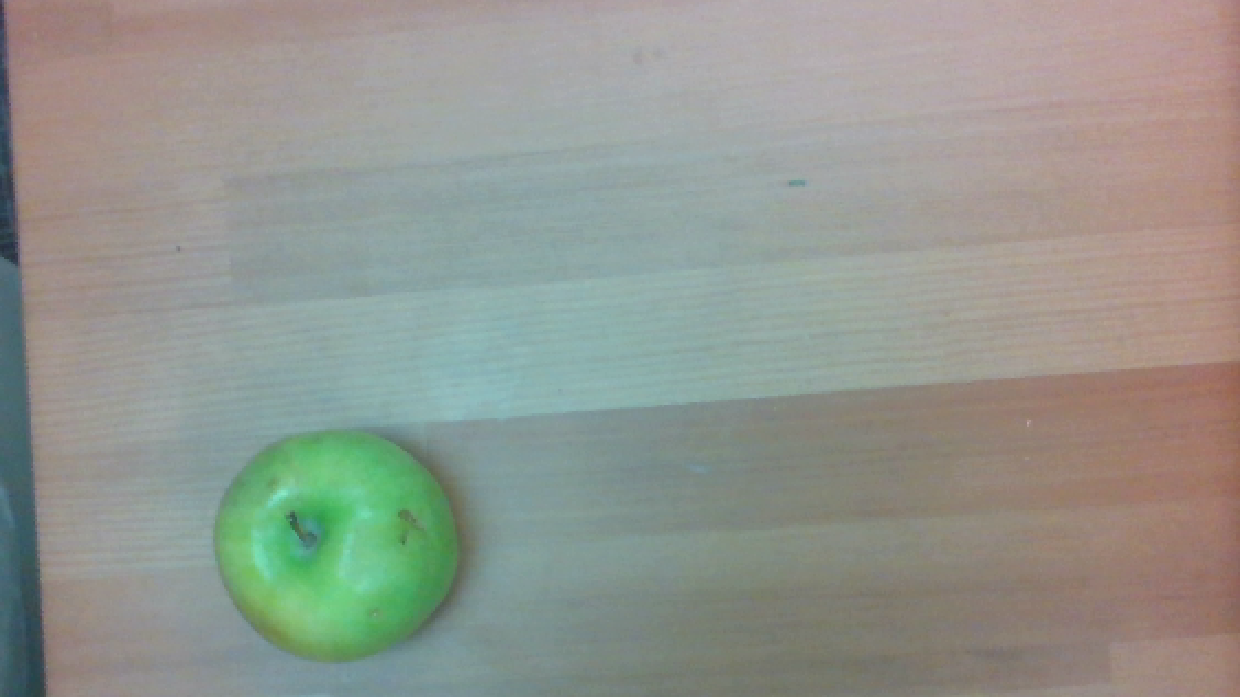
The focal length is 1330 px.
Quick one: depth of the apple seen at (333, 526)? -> 40.4 cm.
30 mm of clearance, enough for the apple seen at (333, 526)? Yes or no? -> No.
